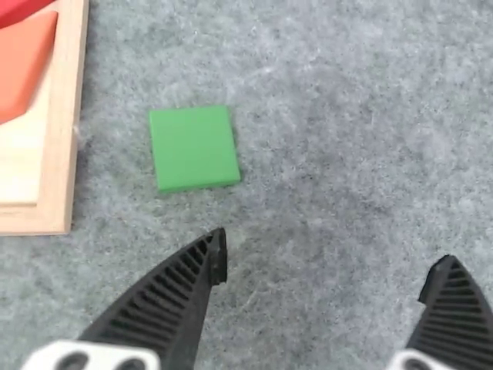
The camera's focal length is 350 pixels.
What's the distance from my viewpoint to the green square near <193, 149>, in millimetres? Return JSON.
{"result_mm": 153}

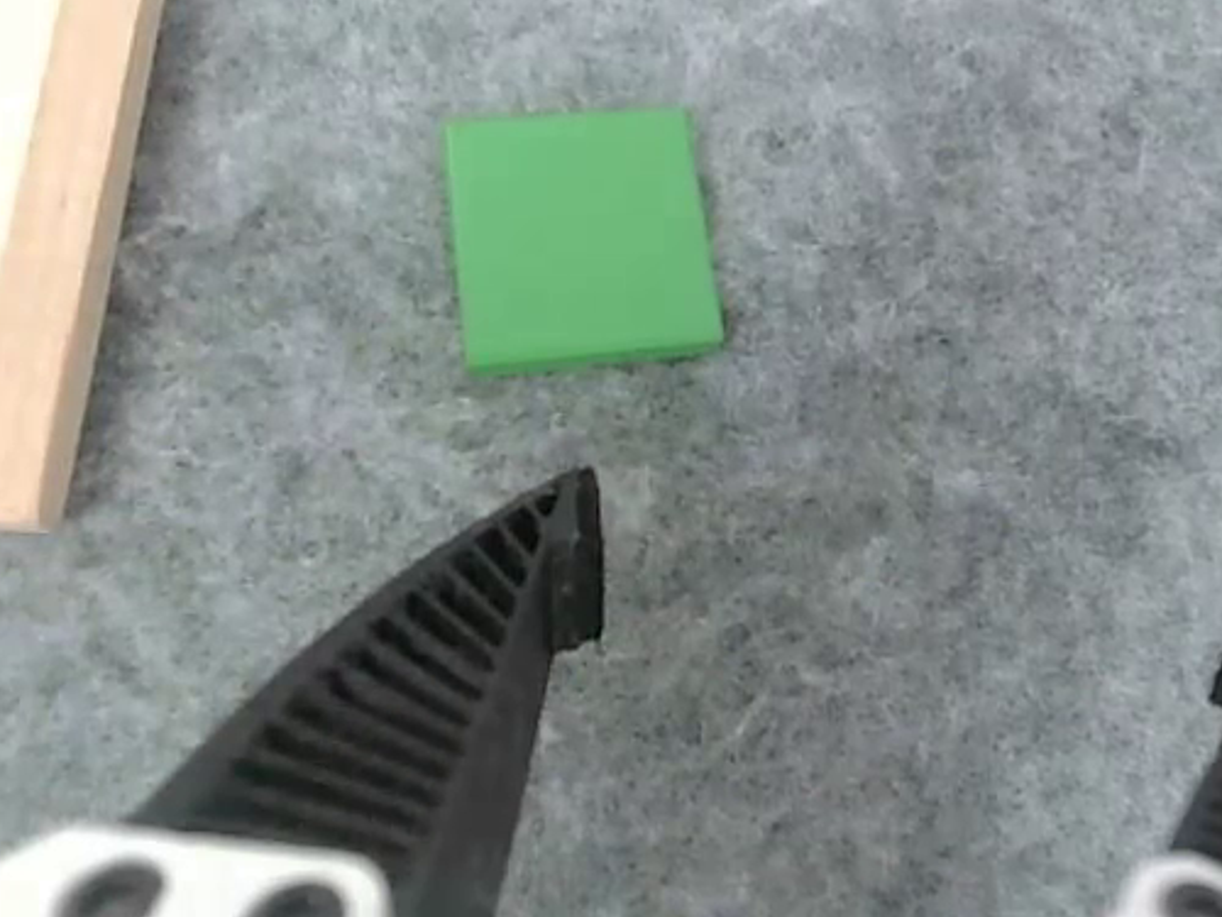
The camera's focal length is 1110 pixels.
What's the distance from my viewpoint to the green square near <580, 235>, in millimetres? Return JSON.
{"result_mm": 156}

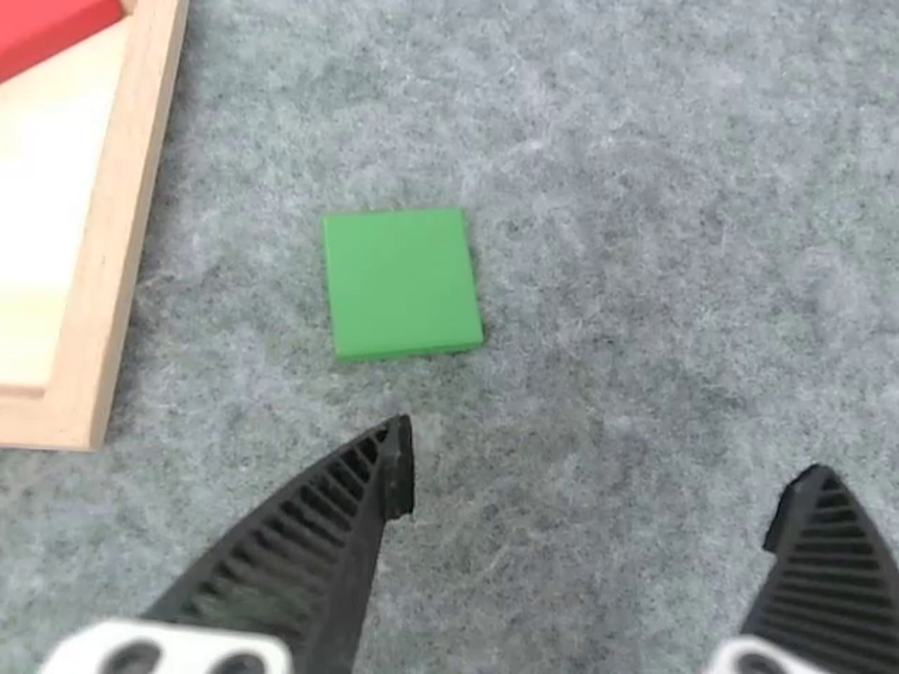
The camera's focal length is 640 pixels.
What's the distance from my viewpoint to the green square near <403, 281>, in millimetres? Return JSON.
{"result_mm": 156}

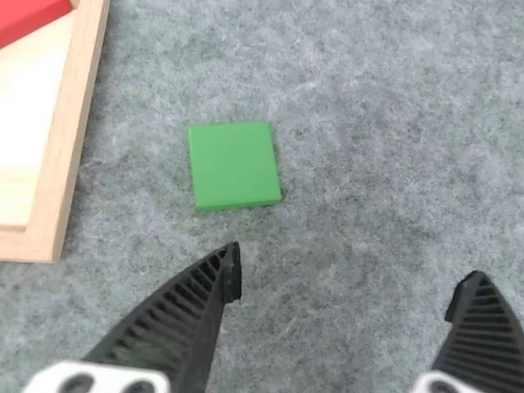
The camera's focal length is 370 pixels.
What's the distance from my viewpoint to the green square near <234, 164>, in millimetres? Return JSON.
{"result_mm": 156}

